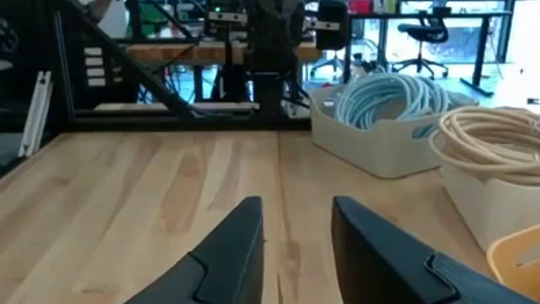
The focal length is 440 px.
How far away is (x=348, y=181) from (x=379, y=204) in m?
0.069

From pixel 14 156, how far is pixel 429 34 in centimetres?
405.1

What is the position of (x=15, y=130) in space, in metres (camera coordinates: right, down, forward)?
(-0.436, -0.036, 0.748)

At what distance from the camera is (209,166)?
0.612 m

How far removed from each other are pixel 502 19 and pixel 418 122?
169.22 inches

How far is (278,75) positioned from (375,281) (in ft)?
2.214

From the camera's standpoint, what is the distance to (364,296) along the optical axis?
8.5cm

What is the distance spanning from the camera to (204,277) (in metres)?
0.066

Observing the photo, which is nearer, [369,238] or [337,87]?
[369,238]

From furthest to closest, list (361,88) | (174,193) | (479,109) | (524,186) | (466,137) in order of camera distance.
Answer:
(361,88)
(174,193)
(479,109)
(466,137)
(524,186)

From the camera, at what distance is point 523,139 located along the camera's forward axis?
1.507 ft

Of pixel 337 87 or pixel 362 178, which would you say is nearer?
pixel 362 178

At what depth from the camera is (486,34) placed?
4.144m

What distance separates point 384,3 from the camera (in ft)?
13.057

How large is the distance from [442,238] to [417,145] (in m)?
0.156

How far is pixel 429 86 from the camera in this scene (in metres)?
0.624

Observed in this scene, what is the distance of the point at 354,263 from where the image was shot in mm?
89

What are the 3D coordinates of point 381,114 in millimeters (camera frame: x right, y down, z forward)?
(173, -58, 681)

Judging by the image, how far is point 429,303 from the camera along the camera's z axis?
2.43 inches

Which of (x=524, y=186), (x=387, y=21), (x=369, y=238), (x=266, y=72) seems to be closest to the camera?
(x=369, y=238)

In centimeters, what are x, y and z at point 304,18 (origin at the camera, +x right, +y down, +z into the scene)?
(4.6, -17.6, 57.9)

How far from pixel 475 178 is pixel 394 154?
0.472 ft

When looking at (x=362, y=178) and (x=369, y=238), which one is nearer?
(x=369, y=238)
